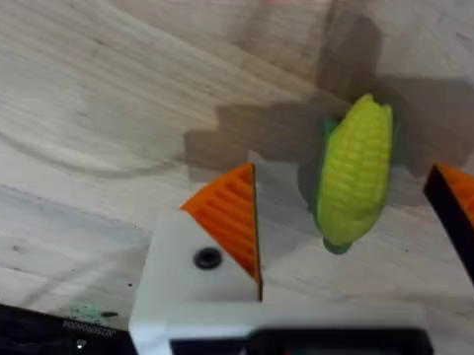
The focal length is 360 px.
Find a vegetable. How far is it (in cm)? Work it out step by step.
Pixel: (355, 169)
Edges: (321, 169), (387, 178)
Size in pixels = √((387 − 321)² + (178 − 169)²) = 67 px
Real size ≈ 3.2 cm
Distance = focal length × real size ÷ size in pixels = 360 × 3.2 ÷ 67 = 17.2 cm
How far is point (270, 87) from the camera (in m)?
0.17
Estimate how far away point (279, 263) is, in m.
0.25
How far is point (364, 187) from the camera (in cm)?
17.4
